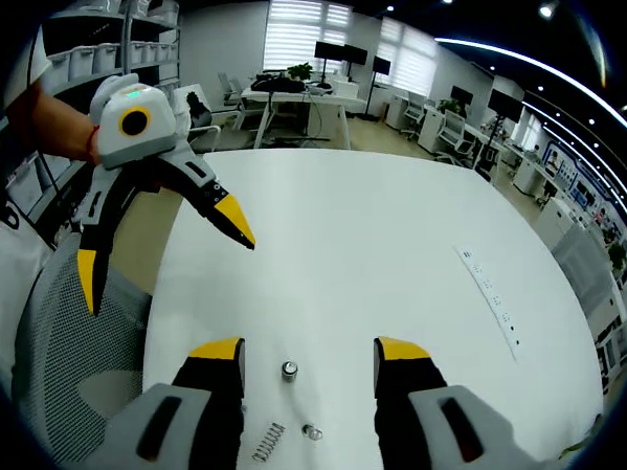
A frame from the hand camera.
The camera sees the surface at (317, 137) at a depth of 275 cm.
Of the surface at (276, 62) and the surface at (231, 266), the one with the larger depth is the surface at (276, 62).
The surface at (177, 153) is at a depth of 17 cm.
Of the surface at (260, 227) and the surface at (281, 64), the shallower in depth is the surface at (260, 227).
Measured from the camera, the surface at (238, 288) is 30 cm away.
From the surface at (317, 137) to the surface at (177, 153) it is 287 cm.
